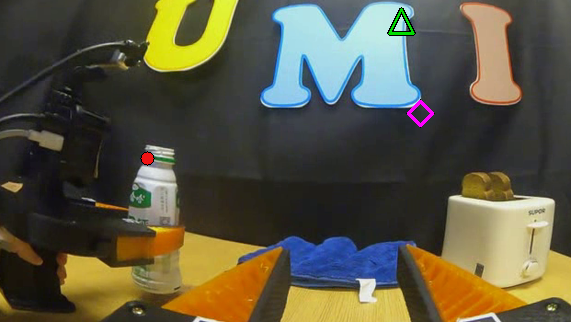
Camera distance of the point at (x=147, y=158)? about 32.3 cm
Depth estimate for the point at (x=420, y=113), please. about 64.3 cm
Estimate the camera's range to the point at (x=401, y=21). about 67.2 cm
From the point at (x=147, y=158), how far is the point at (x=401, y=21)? about 73.1 cm
